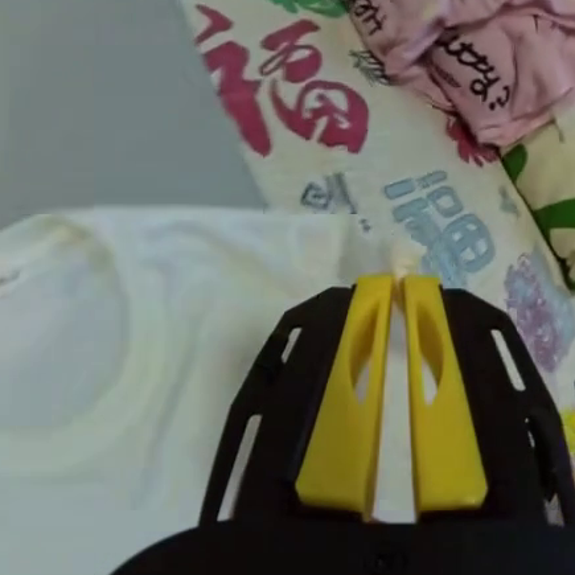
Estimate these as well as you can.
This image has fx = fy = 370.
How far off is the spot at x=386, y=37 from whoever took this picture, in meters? Along the camera's viewing axis, the spot at x=386, y=37 is 0.477 m out.
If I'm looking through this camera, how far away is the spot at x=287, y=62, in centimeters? Measured from the camera, the spot at x=287, y=62 is 44.8 cm away.
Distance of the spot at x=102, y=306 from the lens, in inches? From the lens, the spot at x=102, y=306 is about 11.1 in away.
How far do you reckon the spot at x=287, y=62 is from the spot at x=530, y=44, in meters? Going straight from the spot at x=287, y=62 to the spot at x=530, y=44 covers 0.396 m.
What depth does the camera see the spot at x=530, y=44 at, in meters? The spot at x=530, y=44 has a depth from the camera of 0.430 m.
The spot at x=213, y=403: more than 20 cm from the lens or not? yes
